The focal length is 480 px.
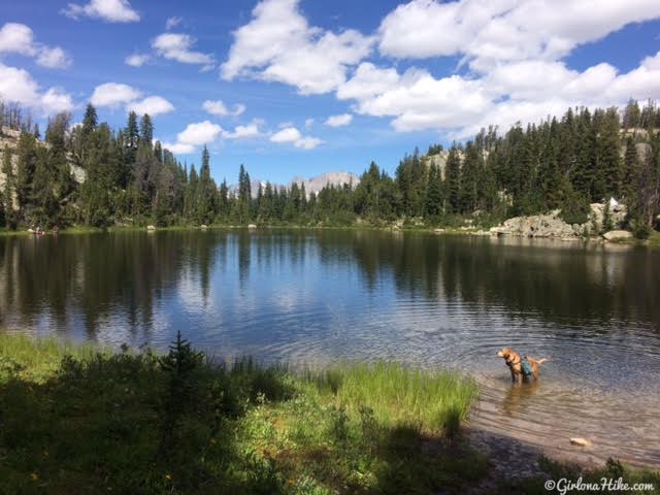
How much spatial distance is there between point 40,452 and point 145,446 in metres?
1.81

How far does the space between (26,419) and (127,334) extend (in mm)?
19770

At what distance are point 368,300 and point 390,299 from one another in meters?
1.96

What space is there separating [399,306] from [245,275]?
75.2ft

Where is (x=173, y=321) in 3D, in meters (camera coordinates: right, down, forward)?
(-10.63, 5.02, 32.56)

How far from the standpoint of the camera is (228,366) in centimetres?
2155

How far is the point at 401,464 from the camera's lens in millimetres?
10414

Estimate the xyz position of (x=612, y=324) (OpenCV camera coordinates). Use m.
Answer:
(19.64, 5.35, 33.31)

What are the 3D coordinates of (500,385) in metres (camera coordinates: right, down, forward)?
(7.42, 5.99, 20.80)

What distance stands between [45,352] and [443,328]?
22945 millimetres

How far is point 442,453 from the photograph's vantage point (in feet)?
40.2

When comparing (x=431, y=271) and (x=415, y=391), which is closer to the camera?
(x=415, y=391)

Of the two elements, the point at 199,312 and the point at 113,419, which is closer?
the point at 113,419

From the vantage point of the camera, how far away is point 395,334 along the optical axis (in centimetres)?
3048

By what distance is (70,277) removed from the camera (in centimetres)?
4938

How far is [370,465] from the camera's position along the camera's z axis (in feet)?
34.0

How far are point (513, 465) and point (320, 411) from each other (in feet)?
16.7

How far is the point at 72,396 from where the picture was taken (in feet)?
40.4

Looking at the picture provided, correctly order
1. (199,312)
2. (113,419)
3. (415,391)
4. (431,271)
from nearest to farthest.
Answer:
(113,419)
(415,391)
(199,312)
(431,271)

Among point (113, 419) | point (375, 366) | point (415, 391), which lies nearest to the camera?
point (113, 419)

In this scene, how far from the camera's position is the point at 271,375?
1622 cm

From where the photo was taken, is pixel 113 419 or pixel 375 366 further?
pixel 375 366

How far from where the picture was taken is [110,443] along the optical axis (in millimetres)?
9445
